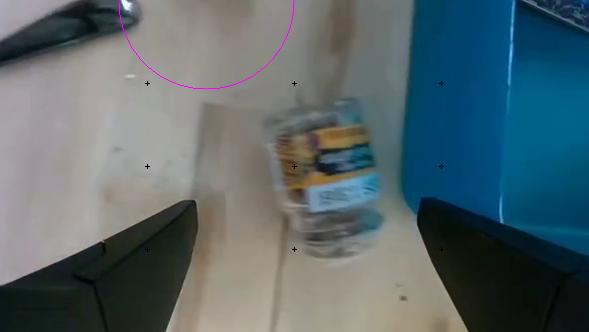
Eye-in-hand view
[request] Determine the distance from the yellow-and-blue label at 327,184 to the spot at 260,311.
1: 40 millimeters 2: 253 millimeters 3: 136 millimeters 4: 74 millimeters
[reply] 4: 74 millimeters
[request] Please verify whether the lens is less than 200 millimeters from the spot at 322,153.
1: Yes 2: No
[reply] 1: Yes
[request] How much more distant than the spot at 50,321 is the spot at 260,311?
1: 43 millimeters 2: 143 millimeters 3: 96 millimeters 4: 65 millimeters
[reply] 3: 96 millimeters
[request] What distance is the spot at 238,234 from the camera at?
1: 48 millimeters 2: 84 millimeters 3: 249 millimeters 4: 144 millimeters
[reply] 4: 144 millimeters
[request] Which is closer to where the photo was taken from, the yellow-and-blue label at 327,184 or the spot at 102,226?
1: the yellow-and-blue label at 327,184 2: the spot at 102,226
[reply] 1: the yellow-and-blue label at 327,184
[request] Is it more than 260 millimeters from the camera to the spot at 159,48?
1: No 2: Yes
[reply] 1: No
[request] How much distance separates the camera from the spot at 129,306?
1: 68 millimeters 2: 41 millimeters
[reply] 1: 68 millimeters
